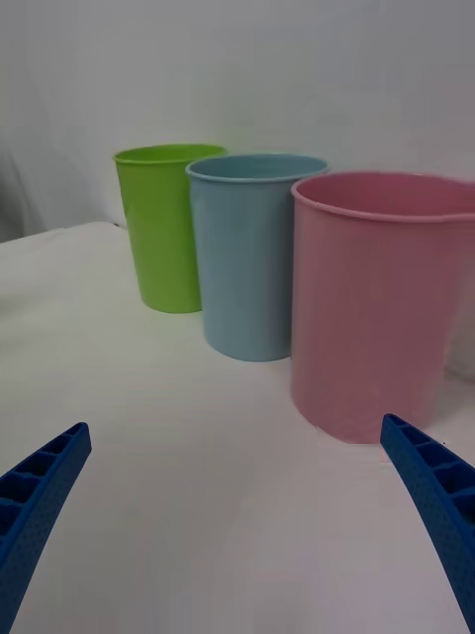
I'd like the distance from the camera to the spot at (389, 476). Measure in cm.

34.1 centimeters

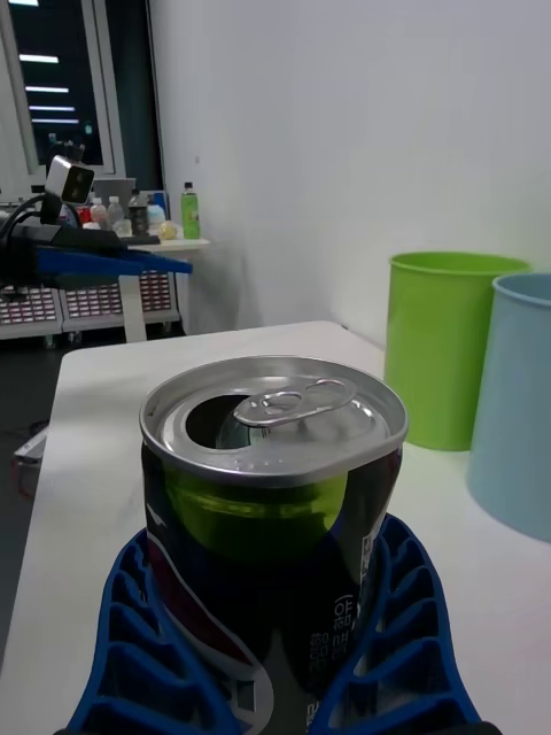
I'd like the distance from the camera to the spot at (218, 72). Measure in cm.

173.1 centimeters

